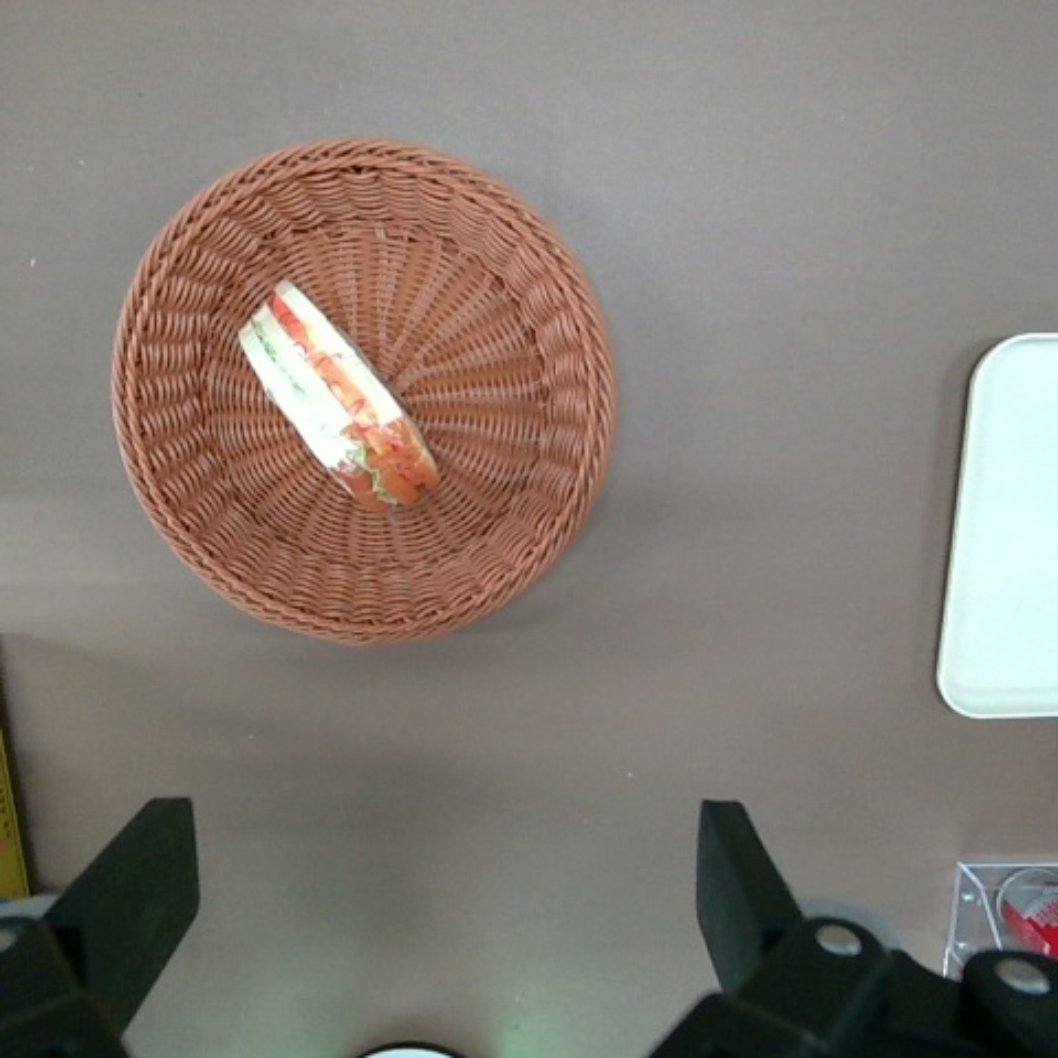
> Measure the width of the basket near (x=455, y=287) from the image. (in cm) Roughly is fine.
~29 cm
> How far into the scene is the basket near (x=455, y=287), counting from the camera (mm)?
~526 mm
